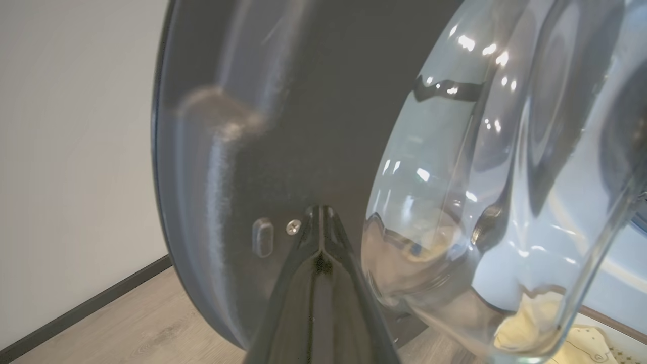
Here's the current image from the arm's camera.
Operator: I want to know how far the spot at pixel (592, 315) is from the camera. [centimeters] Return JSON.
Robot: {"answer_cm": 38.8}
